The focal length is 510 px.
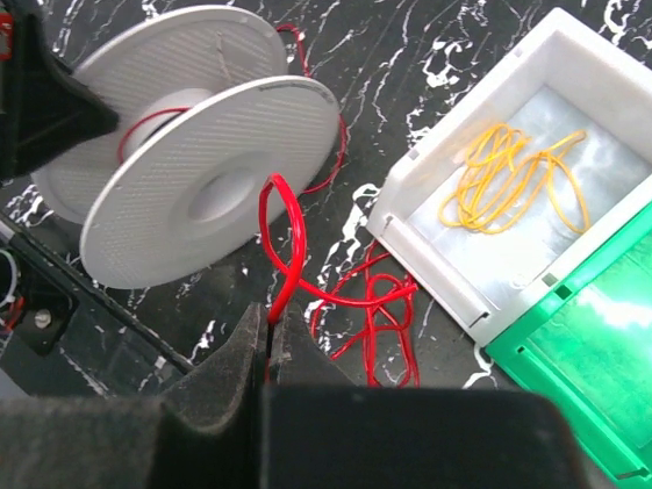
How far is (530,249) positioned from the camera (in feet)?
1.213

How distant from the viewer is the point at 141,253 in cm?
31.3

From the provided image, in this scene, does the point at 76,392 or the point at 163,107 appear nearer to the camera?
the point at 163,107

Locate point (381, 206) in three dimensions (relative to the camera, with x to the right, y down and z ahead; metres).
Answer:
(0.039, -0.027, 0.357)

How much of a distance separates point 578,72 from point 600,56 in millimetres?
29

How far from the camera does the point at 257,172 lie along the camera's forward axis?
0.327 m

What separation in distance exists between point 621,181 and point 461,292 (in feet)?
0.451

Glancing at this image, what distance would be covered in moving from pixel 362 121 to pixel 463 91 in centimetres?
8.3

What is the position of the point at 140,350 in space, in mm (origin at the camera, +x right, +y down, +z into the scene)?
(-176, 100, 466)

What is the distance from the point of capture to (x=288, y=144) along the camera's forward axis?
12.73 inches

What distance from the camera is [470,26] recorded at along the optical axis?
414 mm

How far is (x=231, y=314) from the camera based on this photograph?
1.439 ft

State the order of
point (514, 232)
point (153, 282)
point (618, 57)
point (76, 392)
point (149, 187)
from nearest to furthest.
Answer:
point (149, 187), point (618, 57), point (153, 282), point (514, 232), point (76, 392)

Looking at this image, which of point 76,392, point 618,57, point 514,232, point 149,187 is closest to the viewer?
point 149,187

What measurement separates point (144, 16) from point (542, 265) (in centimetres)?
45.8

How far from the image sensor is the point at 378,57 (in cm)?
43.5

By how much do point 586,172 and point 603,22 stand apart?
116 mm

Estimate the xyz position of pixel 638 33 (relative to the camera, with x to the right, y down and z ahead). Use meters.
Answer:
(0.225, -0.152, 0.374)

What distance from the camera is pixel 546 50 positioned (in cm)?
33.1

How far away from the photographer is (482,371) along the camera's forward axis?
36.9cm

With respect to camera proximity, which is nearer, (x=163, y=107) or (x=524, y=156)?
(x=163, y=107)

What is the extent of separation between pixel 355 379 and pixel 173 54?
0.875ft

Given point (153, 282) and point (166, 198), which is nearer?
point (166, 198)
